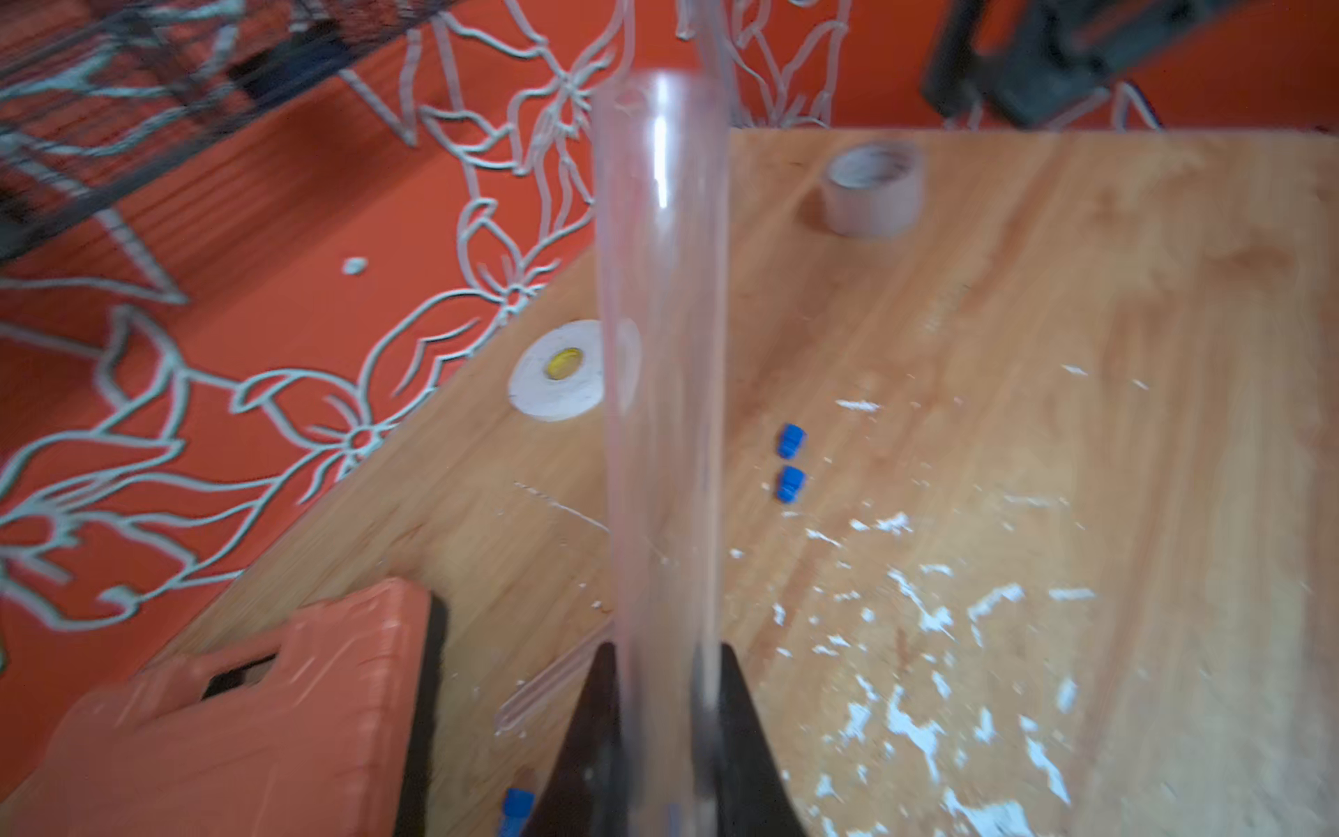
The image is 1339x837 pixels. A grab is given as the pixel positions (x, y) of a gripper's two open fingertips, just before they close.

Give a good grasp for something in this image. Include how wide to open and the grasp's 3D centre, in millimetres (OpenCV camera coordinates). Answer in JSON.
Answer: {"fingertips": [[768, 489], [814, 483]], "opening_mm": 32, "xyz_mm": [78, 53, 324]}

